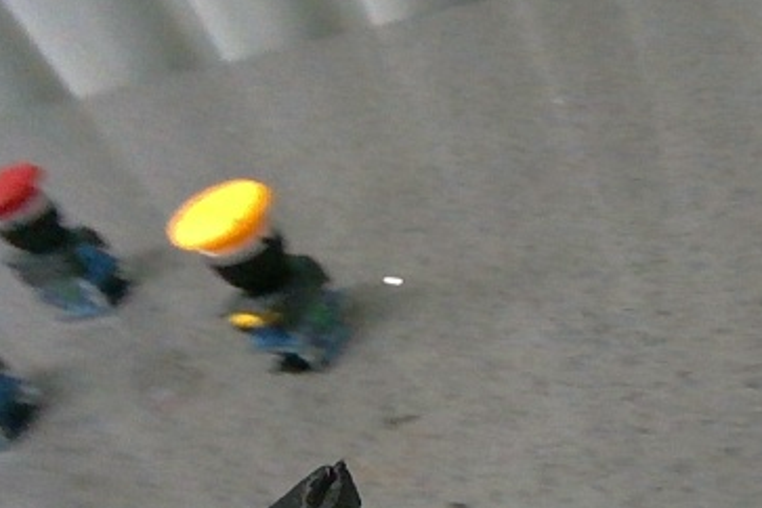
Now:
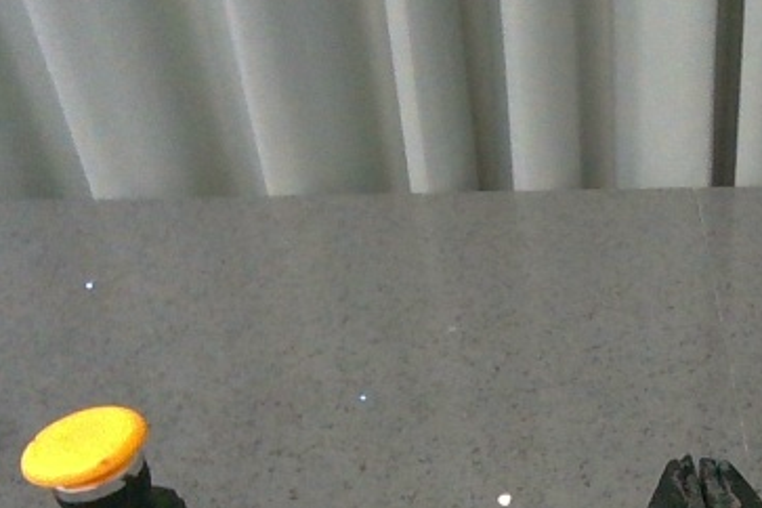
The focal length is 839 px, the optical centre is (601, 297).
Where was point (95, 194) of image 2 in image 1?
[226, 57]
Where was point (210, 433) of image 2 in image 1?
[348, 225]
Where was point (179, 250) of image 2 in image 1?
[303, 87]
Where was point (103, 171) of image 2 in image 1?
[229, 35]
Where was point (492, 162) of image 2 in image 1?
out of view
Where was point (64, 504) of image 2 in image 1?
[218, 270]
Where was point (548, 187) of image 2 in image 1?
out of view
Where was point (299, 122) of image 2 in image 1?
out of view
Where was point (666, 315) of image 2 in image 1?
out of view
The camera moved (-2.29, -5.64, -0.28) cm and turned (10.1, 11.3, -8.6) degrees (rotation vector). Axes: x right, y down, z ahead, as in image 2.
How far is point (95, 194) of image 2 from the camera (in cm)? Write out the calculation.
Same point in image 1: (226, 57)
Lens distortion: small
Corrected for the turn = (226, 57) rotated by (-10.1, -11.3, 8.6) degrees = (61, 124)
Shift in y = 124 − 194 = -70 px
Pixels from centre = 124 − 297 = -173 px
Depth = (focal length × move down − pixels from centre × move ahead) ÷ shift = (839 × (-5.64) − (-173) × (-0.28)) ÷ (-70) = (-4731.96 − 48.44) ÷ (-70) = -4780.4 ÷ (-70) = 68.3 cm
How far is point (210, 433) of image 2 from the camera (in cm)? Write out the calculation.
Same point in image 1: (348, 225)
Lens distortion: small
Corrected for the turn = (348, 225) rotated by (-10.1, -11.3, 8.6) degrees = (159, 320)
Shift in y = 320 − 433 = -113 px
Pixels from centre = 320 − 297 = 23 px
Depth = (focal length × move down − pixels from centre × move ahead) ÷ shift = (839 × (-5.64) − 23 × (-0.28)) ÷ (-113) = (-4731.96 − (-6.44)) ÷ (-113) = -4725.52 ÷ (-113) = 41.8 cm
